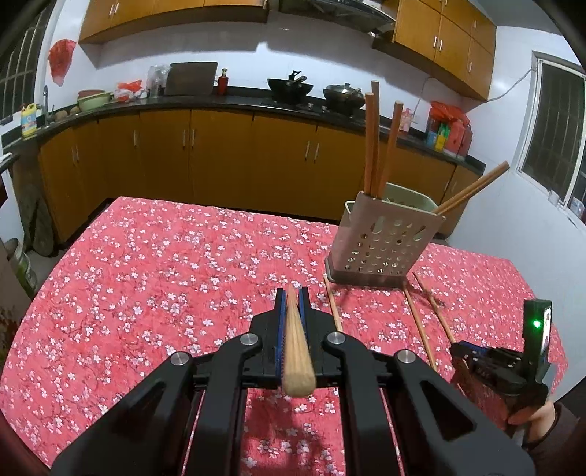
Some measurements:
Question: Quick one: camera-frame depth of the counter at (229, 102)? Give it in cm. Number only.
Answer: 114.2

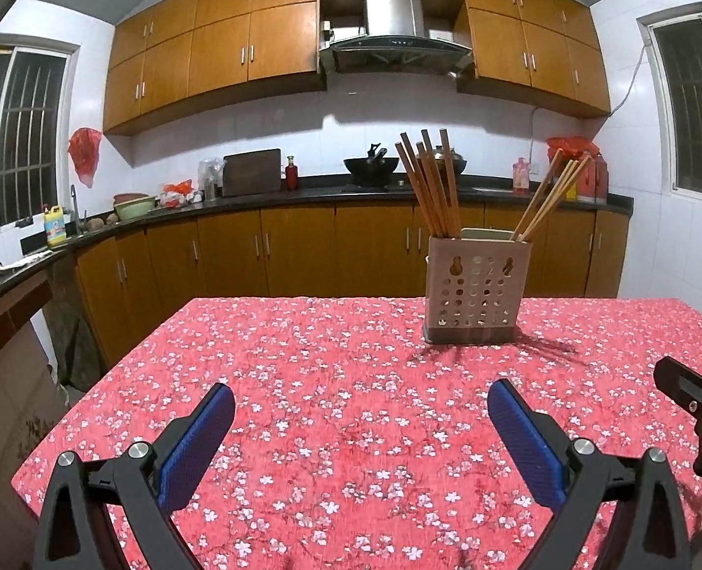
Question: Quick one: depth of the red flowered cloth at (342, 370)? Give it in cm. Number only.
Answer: 34.8

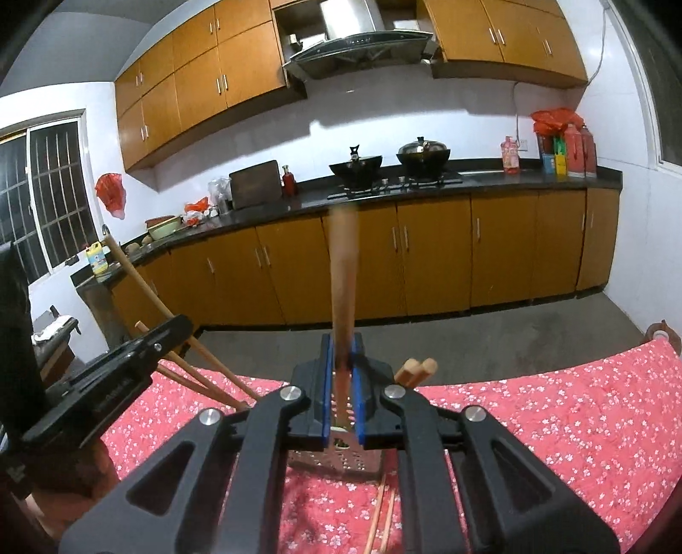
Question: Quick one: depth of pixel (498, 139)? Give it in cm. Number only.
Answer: 140.4

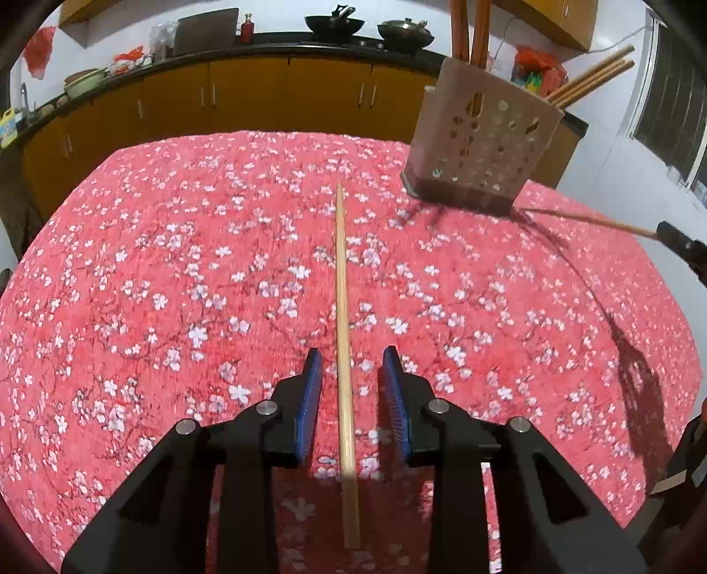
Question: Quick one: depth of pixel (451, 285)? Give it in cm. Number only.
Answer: 18.5

